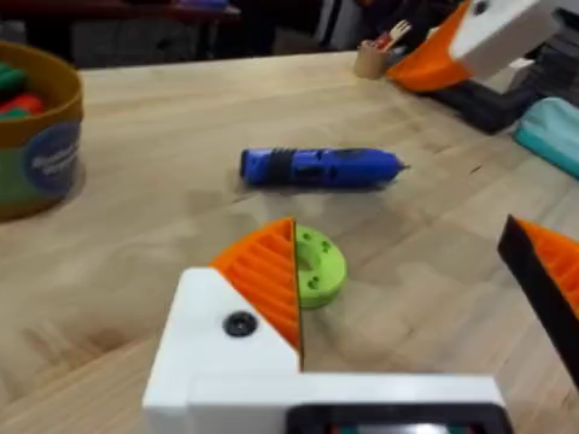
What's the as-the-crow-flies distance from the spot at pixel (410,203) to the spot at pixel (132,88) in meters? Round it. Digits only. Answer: 0.42
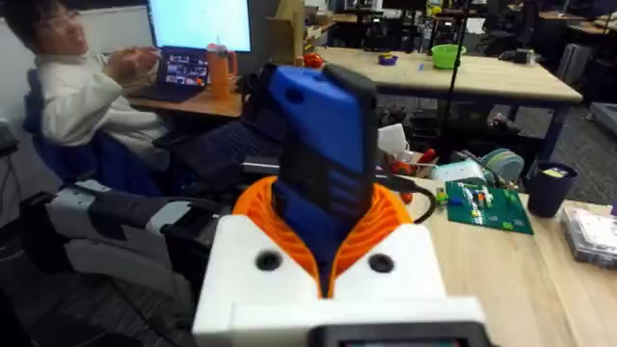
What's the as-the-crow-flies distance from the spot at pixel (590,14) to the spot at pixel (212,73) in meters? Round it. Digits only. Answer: 5.94
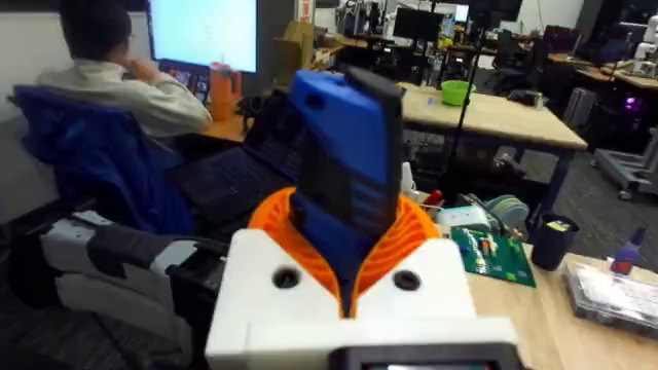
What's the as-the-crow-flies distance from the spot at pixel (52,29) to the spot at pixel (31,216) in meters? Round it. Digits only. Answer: 1.05
